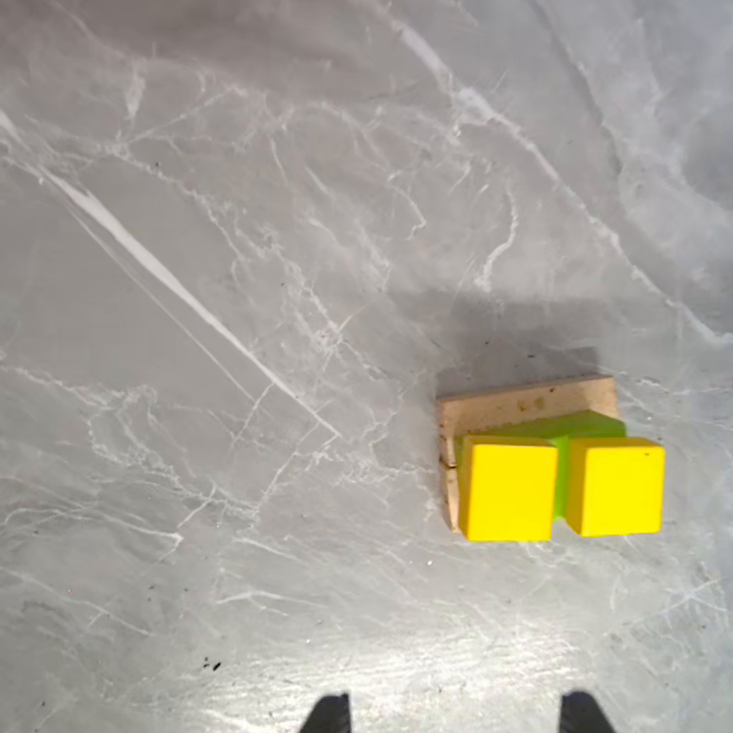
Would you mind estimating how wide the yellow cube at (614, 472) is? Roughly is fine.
34 mm.
